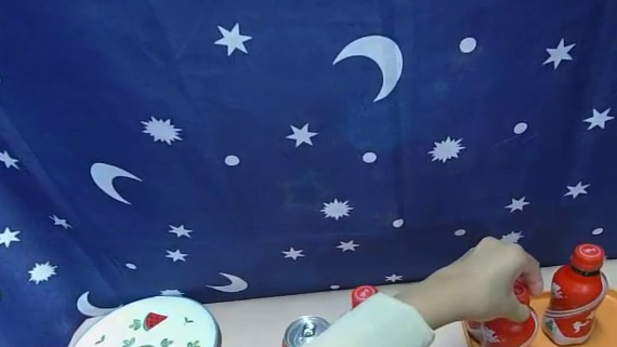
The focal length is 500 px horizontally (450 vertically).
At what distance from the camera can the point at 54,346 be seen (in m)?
0.708

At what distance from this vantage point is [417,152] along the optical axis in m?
0.528

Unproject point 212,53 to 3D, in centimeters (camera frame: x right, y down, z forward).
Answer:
(-7.8, -10.8, 45.2)

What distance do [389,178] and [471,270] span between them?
6.72 inches

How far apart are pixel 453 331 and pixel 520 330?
0.498 feet

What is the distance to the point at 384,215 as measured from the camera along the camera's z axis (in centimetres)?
59.1

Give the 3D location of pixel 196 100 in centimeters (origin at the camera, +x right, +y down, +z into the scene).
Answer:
(-9.9, -7.0, 48.0)

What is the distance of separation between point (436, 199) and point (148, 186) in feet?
1.055

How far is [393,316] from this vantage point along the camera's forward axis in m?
0.370

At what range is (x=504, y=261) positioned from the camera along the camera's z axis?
1.356 ft

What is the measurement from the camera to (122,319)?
2.430 ft

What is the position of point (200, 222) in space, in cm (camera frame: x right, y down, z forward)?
(-12.7, 6.6, 60.6)

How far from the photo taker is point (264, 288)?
72.5 cm

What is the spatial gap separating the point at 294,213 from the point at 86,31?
276 millimetres

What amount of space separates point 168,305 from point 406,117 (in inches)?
19.22

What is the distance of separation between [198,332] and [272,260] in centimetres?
16.9

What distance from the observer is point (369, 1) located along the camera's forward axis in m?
0.428

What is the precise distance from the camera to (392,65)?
46.4 cm
